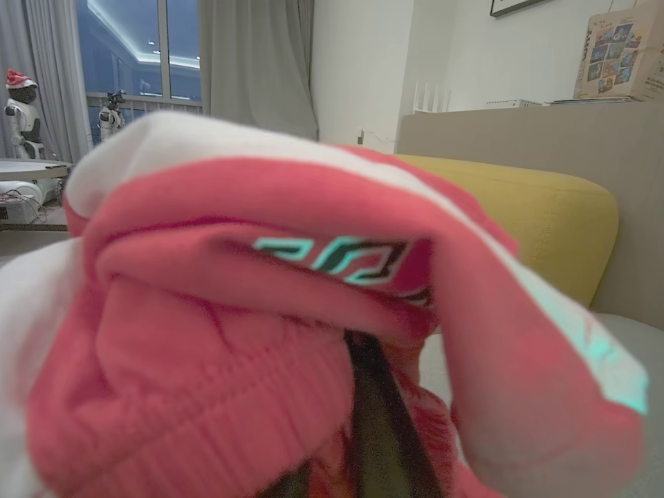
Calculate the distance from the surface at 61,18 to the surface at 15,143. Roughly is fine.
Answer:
approx 1.1 m
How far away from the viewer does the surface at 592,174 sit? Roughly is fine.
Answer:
About 1.0 m.
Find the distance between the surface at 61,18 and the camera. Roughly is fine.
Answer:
About 2.7 m from the camera.
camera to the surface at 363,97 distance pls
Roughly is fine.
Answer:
Depth: 2.4 m.
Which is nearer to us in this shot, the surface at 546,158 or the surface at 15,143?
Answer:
Pretty sure it's the surface at 546,158.
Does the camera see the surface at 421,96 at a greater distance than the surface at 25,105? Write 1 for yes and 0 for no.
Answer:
0
